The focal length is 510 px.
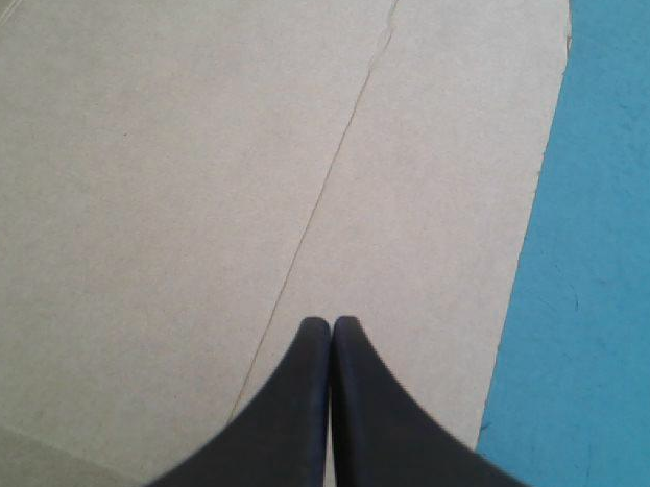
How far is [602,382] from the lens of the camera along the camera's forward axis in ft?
0.759

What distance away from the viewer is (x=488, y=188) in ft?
0.847

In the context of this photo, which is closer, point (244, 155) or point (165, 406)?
point (165, 406)

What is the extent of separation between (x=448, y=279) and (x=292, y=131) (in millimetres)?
107

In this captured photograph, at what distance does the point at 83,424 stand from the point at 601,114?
29.0 cm

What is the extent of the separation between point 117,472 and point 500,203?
0.207 metres

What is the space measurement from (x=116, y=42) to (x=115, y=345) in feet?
0.531

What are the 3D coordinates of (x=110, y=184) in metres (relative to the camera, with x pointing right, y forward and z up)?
(-0.104, 0.249, 0.029)

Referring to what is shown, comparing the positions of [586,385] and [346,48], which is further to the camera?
[346,48]

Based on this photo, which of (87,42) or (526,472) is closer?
(526,472)

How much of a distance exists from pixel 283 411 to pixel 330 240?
0.167m

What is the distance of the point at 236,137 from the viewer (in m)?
0.261

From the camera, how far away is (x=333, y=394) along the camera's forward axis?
0.102m

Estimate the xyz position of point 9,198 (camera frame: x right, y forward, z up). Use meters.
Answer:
(-0.149, 0.244, 0.021)

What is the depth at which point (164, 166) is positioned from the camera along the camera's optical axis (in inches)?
9.98

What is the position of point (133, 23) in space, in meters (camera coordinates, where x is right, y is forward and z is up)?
(-0.105, 0.280, 0.121)

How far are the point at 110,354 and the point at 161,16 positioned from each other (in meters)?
0.183

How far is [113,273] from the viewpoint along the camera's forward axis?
0.236 m

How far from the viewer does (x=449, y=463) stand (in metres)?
0.067

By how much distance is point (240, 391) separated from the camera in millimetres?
223

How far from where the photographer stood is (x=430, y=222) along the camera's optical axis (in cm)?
25.1
